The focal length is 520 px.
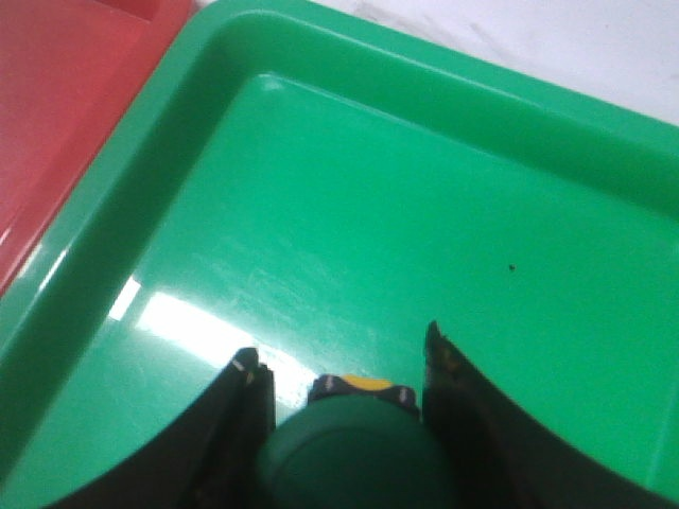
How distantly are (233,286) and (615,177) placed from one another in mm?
166

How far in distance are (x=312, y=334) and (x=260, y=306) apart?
0.03 metres

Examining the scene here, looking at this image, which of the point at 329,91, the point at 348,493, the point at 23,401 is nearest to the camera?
the point at 348,493

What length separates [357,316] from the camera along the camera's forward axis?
21.6 centimetres

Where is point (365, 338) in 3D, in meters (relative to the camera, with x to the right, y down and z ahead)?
(0.012, 0.039, 0.213)

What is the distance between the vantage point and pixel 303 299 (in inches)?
8.60

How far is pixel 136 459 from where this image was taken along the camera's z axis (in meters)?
0.07

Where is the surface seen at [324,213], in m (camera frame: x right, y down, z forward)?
(-0.005, -0.013, 0.230)

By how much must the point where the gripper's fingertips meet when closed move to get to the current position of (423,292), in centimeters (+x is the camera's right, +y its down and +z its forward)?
(3.4, -1.1, 10.2)

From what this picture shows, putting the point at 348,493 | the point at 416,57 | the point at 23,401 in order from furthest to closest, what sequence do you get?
the point at 416,57, the point at 23,401, the point at 348,493

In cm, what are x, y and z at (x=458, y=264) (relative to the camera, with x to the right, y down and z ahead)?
(5.2, 1.0, 22.2)

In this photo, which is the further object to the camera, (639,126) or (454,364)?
(639,126)

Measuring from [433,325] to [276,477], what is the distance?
0.13 meters

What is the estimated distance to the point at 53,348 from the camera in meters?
0.20

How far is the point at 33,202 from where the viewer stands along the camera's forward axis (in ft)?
0.66

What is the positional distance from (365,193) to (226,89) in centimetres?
8.1

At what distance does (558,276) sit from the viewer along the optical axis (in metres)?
0.22

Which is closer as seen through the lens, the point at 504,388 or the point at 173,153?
the point at 504,388

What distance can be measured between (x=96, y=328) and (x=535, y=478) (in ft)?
0.63

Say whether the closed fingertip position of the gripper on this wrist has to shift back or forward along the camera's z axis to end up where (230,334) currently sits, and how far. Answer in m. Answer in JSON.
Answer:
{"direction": "forward", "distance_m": 0.097}

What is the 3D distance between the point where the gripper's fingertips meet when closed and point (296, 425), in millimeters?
23

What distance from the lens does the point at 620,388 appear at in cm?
20.5

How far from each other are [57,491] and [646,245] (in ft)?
0.83

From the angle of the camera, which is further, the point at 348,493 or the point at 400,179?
the point at 400,179

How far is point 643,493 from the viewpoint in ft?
0.20

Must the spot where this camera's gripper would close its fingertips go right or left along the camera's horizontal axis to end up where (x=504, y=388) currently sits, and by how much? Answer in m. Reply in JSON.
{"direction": "right", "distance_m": 0.063}

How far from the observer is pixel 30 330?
0.19 meters
